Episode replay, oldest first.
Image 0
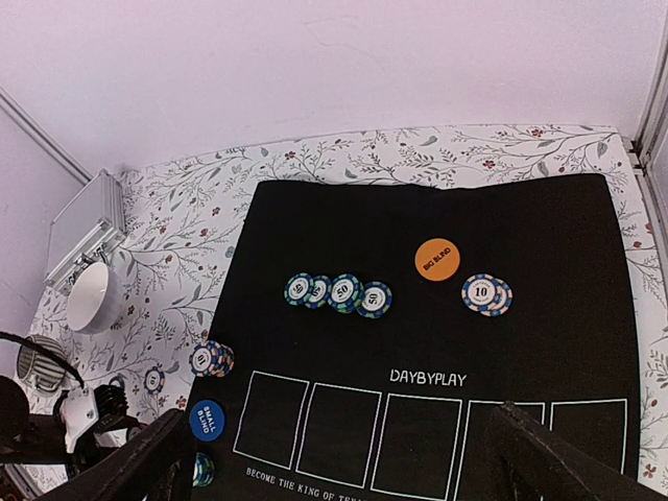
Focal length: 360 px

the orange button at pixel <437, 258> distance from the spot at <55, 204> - 91.3 centimetres
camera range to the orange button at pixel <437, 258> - 36.7 centimetres
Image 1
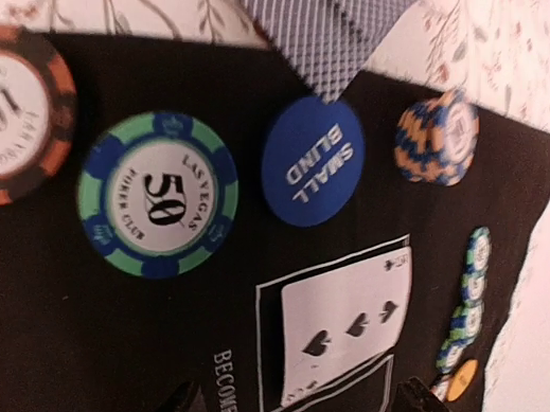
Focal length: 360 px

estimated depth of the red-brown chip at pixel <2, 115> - 6.0 centimetres
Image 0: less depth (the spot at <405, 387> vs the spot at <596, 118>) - The spot at <405, 387>
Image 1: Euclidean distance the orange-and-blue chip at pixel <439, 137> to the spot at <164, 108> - 10.6 centimetres
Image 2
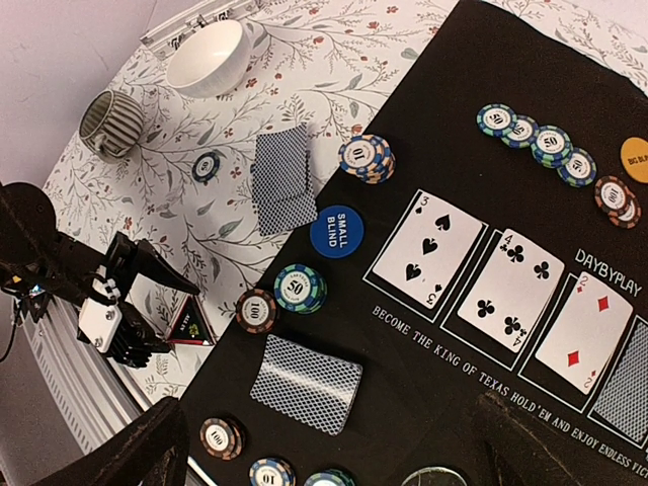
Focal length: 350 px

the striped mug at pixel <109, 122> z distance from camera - 39.2 centimetres
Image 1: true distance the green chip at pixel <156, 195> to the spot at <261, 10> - 6.8 centimetres
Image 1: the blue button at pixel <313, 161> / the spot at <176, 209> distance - 5.7 centimetres
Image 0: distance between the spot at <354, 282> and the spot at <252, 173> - 28.3 centimetres
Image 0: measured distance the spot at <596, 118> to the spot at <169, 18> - 59.8 centimetres
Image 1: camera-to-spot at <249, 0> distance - 10.2 centimetres
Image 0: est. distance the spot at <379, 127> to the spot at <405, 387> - 36.0 centimetres
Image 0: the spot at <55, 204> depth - 72.0 centimetres
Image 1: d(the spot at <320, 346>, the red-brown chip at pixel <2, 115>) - 14.6 centimetres
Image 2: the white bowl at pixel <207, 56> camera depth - 41.1 centimetres
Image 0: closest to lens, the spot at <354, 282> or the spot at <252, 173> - The spot at <354, 282>
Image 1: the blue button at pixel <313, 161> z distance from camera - 12.4 centimetres
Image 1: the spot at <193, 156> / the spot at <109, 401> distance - 8.5 centimetres
